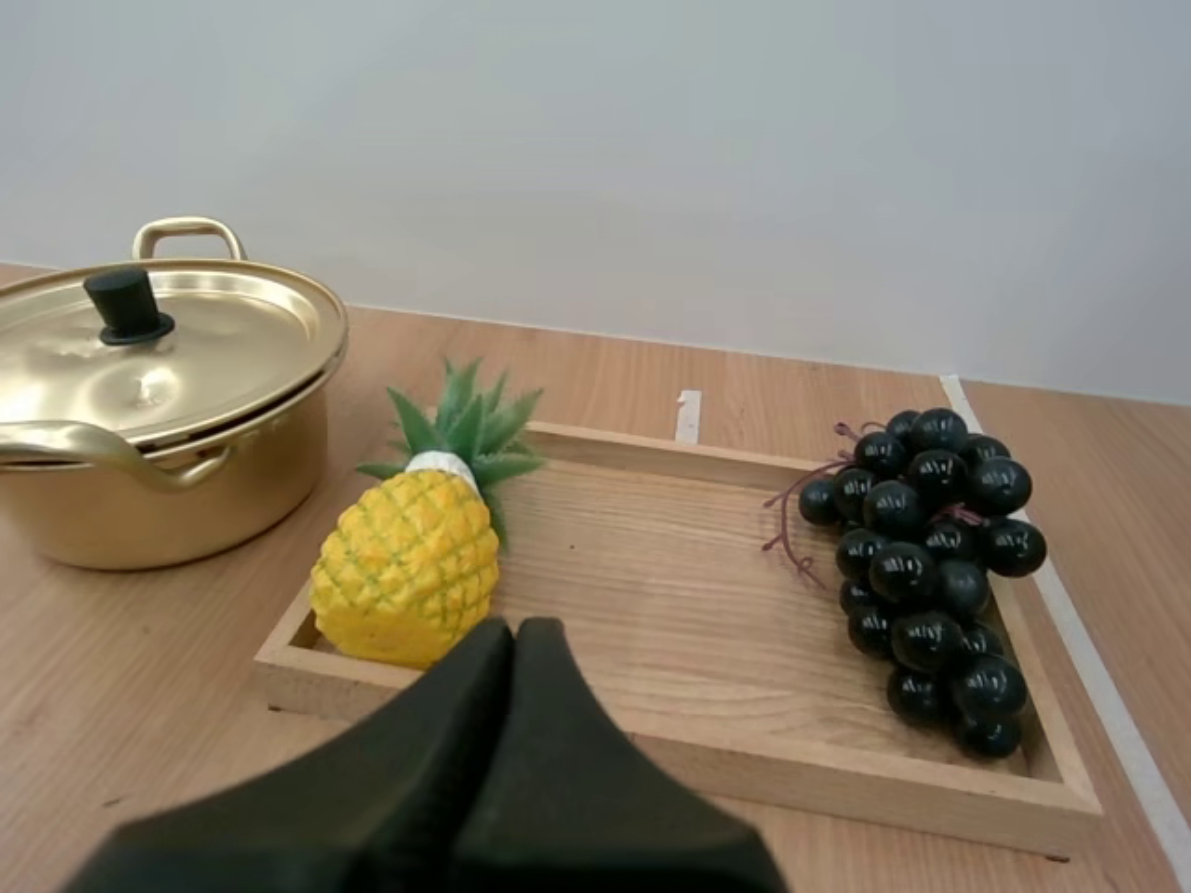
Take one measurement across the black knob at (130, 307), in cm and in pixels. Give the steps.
Real size: about 2.8 cm
Edge pixels: (118, 271), (141, 340)
Size in the image = sqrt((141 - 118)^2 + (340 - 271)^2) = 73 px
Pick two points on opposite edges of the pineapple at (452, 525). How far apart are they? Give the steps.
Real size: about 4.8 cm
Edge pixels: (369, 489), (499, 545)
Size in the image = sqrt((499 - 369)^2 + (545 - 489)^2) = 142 px
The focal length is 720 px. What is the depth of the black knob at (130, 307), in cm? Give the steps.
Depth = focal length * real size / size in the image = 720 * 2.8 / 73 = 27.6 cm
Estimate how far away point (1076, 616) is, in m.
0.300
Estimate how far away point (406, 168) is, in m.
0.443
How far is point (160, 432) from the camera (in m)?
0.243
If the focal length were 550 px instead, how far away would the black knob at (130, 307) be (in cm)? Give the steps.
Depth = focal length * real size / size in the image = 550 * 2.8 / 73 = 21.1 cm
